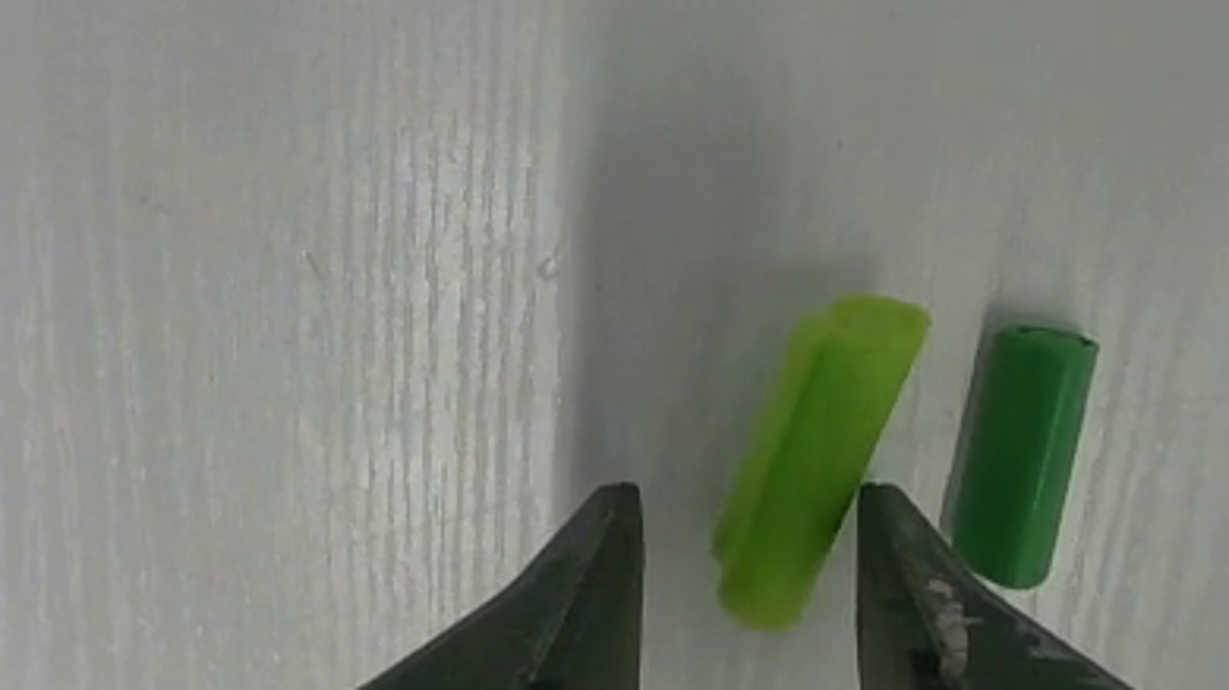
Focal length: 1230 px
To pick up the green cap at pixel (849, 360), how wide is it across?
1.4 centimeters.
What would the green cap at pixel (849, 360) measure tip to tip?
4.4 centimeters.
